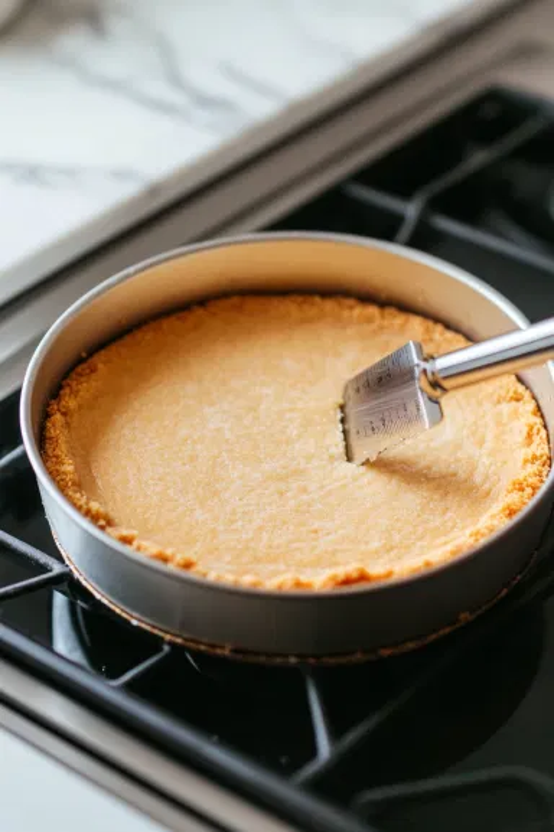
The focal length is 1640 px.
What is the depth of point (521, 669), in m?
0.66
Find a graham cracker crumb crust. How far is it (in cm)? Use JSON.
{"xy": [276, 452], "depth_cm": 71.6}
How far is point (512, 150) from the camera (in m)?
0.91
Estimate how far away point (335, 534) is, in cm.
67.9
